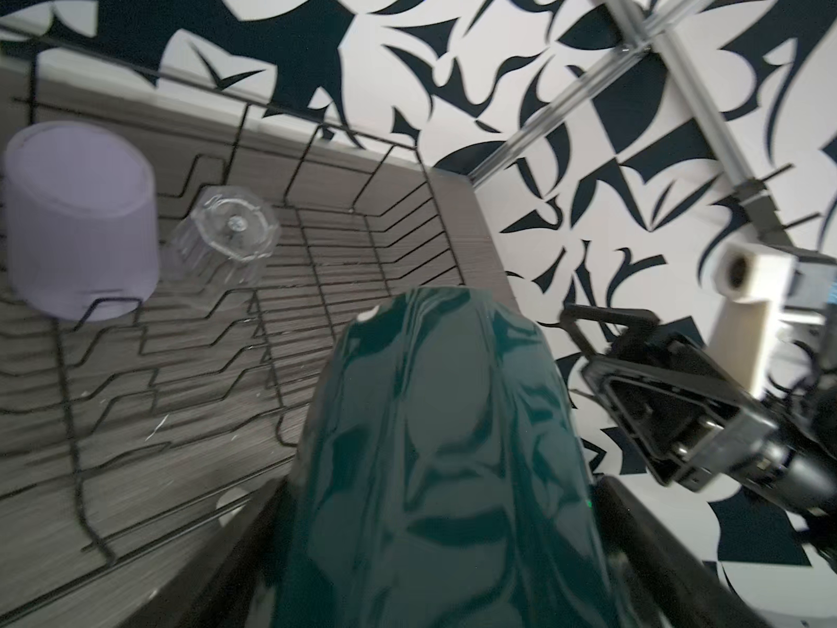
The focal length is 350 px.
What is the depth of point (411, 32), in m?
0.49
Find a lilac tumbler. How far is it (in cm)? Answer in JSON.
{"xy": [78, 177], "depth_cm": 19.7}
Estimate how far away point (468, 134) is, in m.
0.76
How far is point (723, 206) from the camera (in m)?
0.61
